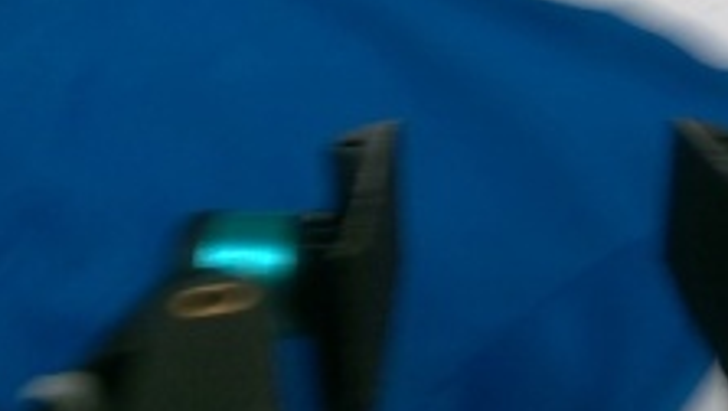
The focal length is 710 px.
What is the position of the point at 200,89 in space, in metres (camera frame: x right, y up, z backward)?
(-0.053, 0.039, -0.244)

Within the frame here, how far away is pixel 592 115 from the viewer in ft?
0.657

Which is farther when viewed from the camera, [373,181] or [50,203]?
[50,203]

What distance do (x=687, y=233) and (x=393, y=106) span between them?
5.29 inches

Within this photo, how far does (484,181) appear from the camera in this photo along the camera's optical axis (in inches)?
7.69

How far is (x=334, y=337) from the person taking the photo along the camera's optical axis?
0.084 meters

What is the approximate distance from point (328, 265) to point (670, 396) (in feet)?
0.337

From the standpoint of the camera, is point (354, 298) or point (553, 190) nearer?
point (354, 298)

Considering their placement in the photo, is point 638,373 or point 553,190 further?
point 553,190

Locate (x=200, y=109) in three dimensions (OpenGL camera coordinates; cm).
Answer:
(-5.1, 3.1, -23.7)

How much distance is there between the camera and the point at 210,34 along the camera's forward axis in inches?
10.37

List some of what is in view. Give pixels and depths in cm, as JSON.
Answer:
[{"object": "blue cloth", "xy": [177, 119], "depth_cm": 23.6}]

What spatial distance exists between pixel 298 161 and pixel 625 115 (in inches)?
3.80

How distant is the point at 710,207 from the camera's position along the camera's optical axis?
8.9cm

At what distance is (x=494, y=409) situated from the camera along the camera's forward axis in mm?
153

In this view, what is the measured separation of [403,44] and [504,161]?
6.6cm

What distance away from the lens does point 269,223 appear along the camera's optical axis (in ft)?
0.299

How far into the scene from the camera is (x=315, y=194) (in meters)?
0.204
